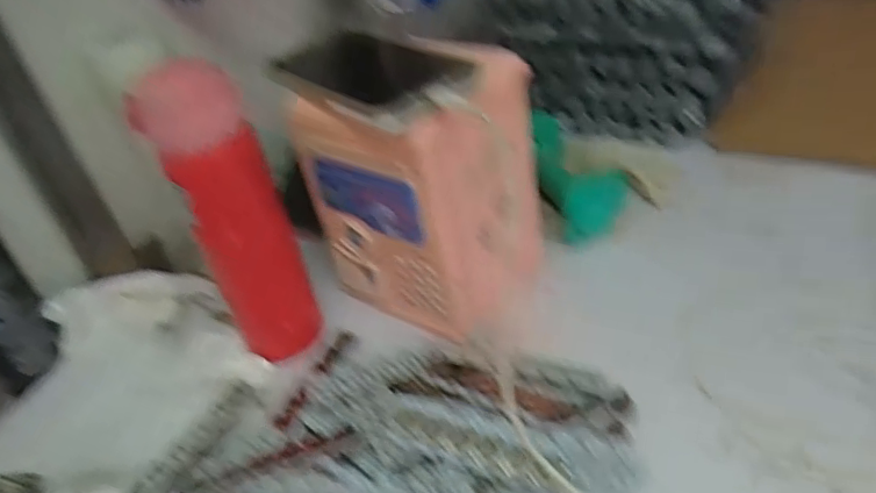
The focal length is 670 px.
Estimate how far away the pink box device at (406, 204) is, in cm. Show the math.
Edges: (423, 37), (425, 331)
Physical size ≈ 21.9 cm
Apparent size = √((425 - 423)² + (331 - 37)²) = 294 px
Distance from the camera = focal length × physical size / apparent size = 670 × 21.9 / 294 = 49.9 cm
